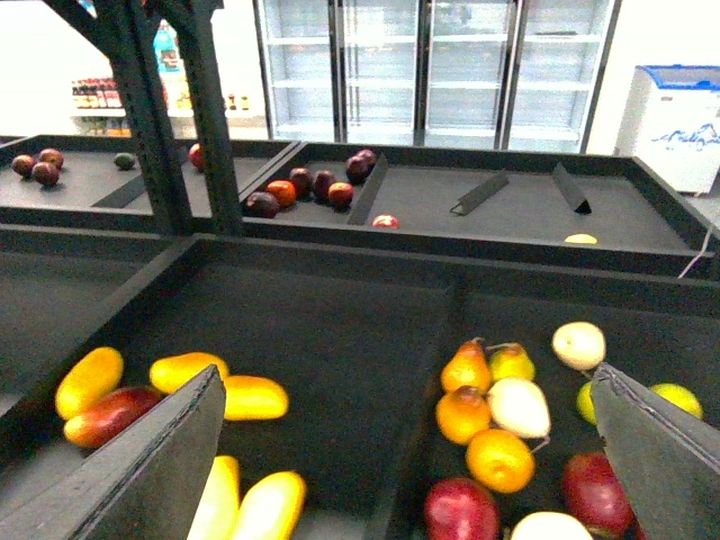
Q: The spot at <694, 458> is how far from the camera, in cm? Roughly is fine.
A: 7cm.
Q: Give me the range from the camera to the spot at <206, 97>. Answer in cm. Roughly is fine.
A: 87cm.
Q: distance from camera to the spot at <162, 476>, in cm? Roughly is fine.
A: 8cm.
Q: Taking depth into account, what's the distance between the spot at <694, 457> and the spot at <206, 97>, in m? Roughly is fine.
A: 0.95m.
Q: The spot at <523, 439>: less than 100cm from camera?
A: Yes.
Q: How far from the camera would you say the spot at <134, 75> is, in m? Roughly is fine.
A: 0.82m.
